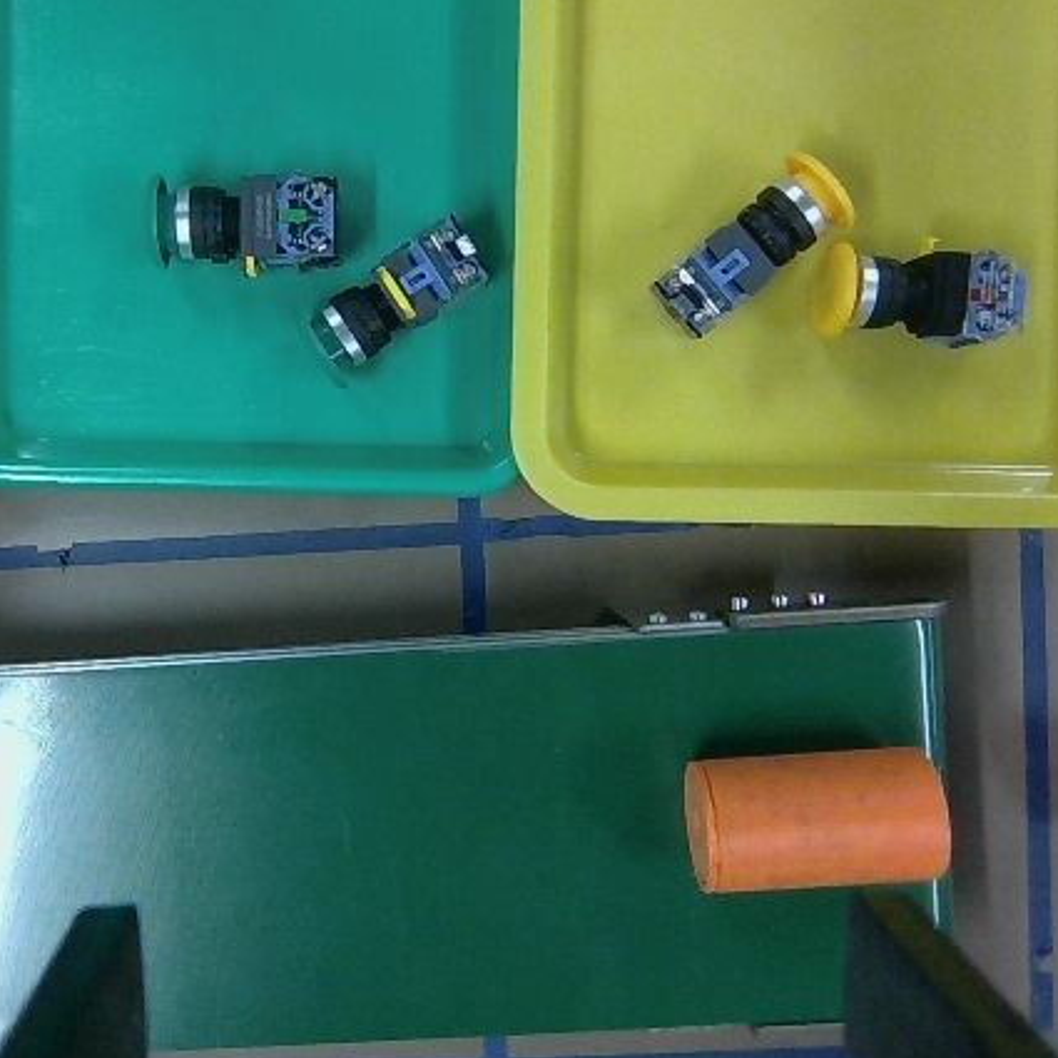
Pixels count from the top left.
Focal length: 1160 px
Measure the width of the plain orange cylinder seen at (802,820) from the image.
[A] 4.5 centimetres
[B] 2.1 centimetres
A
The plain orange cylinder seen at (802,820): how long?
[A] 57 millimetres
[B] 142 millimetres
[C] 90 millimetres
C
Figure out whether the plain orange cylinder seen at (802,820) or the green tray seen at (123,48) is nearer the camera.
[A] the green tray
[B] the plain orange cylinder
B
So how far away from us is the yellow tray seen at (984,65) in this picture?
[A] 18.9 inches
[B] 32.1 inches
A
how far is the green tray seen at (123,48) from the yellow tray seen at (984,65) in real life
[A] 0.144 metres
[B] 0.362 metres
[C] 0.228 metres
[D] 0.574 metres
B
